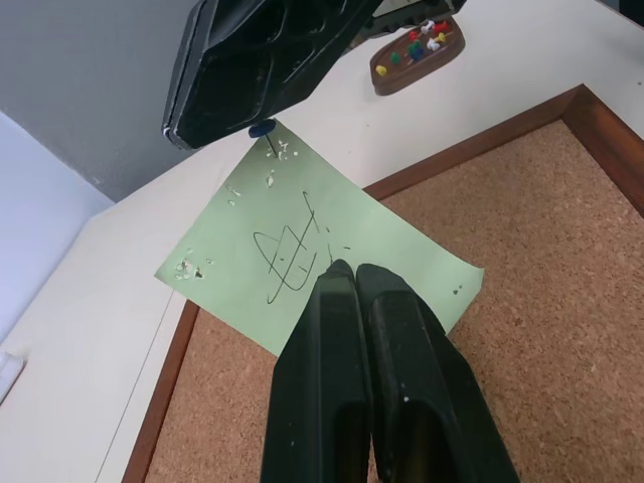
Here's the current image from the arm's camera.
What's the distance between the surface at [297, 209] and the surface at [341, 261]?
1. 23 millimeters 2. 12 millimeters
1
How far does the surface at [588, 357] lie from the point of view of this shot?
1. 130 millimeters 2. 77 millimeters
1
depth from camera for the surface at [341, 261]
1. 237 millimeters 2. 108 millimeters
2
